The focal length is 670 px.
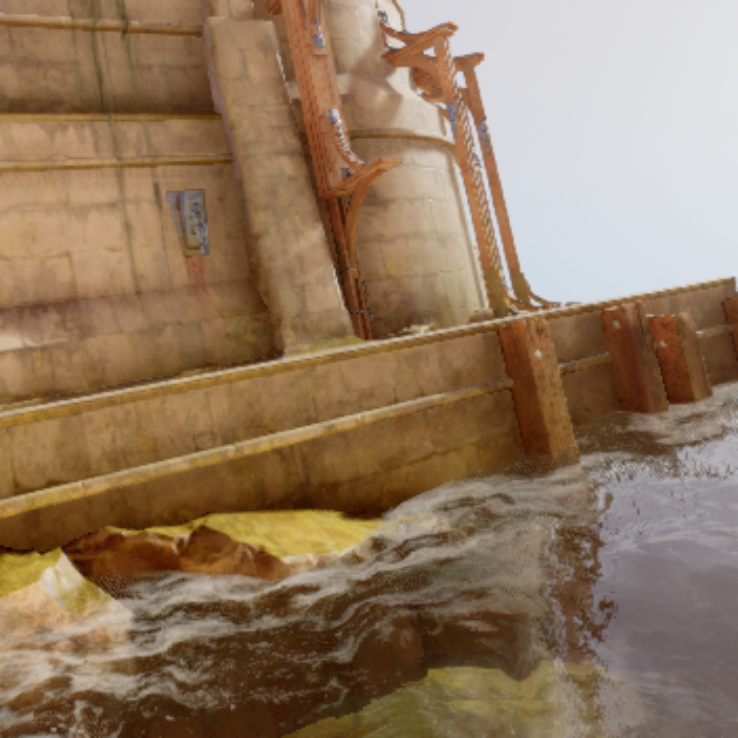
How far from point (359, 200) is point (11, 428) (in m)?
5.72

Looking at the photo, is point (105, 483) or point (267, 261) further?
point (267, 261)

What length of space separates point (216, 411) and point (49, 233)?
3.86 meters

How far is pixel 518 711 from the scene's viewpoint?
3.56 m

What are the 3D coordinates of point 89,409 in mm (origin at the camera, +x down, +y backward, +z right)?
(338, -5573, -2399)

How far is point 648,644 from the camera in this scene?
531 centimetres

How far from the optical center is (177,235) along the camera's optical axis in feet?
29.3

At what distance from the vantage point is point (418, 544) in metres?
6.59

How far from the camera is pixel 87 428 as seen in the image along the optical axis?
5.57m

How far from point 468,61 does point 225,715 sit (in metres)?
11.3

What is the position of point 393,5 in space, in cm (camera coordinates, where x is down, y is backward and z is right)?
(-688, -1205, 45)

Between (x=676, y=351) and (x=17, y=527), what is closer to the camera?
(x=17, y=527)

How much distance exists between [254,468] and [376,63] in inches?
313

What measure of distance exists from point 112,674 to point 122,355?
4.09 m

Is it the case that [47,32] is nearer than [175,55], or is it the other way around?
[47,32]

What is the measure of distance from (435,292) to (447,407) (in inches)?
143

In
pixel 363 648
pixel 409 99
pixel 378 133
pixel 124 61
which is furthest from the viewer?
pixel 409 99

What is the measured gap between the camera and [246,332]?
29.4 feet

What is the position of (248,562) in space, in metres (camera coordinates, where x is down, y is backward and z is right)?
(1.53, -5.56, -1.00)

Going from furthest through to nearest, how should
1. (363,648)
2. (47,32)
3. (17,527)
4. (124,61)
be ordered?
(124,61), (47,32), (363,648), (17,527)

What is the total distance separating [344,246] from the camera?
9.82m

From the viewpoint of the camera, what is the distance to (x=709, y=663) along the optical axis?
16.2 ft

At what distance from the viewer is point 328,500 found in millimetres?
6755
